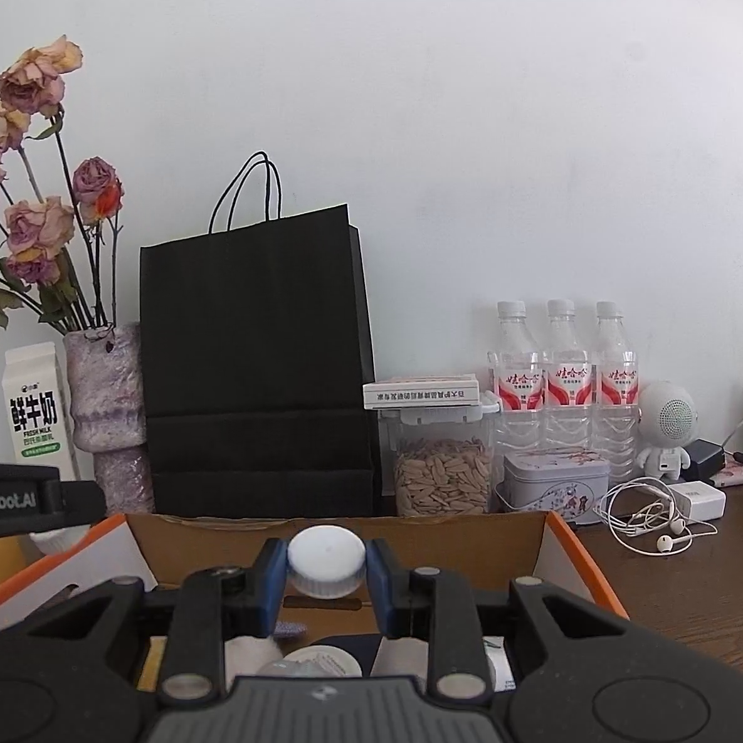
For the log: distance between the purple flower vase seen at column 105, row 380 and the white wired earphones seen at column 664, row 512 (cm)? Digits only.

61.8

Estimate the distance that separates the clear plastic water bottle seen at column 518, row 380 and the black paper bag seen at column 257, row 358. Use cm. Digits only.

27.9

